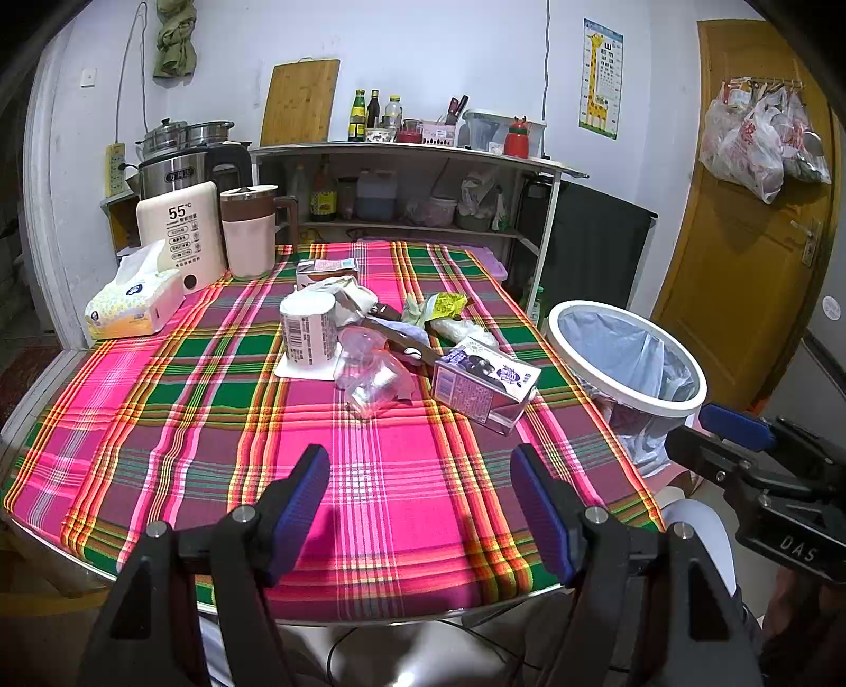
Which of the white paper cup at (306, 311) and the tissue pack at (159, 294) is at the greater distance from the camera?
The tissue pack.

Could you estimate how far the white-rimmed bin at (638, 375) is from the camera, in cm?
42.9 cm.

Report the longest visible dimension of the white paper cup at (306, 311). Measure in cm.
6.6 cm.

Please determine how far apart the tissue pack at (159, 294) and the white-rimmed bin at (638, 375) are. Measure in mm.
685 mm.

